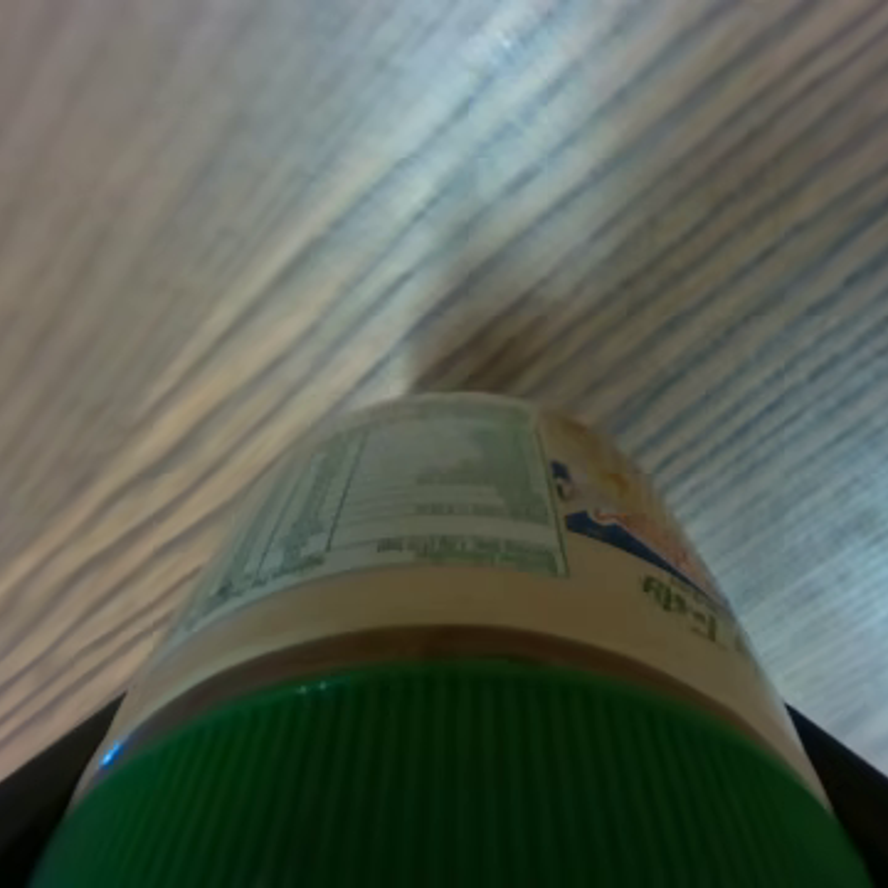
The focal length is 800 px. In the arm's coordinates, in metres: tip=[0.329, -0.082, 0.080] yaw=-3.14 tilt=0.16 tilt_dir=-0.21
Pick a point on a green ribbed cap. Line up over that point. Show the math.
Green ribbed cap: at (460, 773)
Going straight down, the gripper lands at: (525, 456)
Error right in the picture: about 0.006 m (measured parallel to the ground, though from here the point appears left of the landing spot)
Error up in the picture: about 0.026 m (measured parallel to the ground, though from here the point appears below the landing spot)
Picture right, in the arm's axes = (cos(yaw), sin(yaw)) = (cos(-3.14), sin(-3.14)) = (-1.000, -0.002)
Picture up, in the arm's axes = (-sin(yaw), cos(yaw)) = (0.002, -1.000)
Move = error right * picture right + error up * picture up = 0.006 * (-1.000, -0.002) + 0.026 * (0.002, -1.000) = (-0.006, -0.026) m
Goal = tip + move = (0.329, -0.082) + (-0.006, -0.026) = (0.323, -0.108) m
Distance to move = sqrt((-0.006)^2 + (-0.026)^2) = 0.027 m
Lined up to begin with (within 0.02 m)? 0.027 >= 0.02, so no
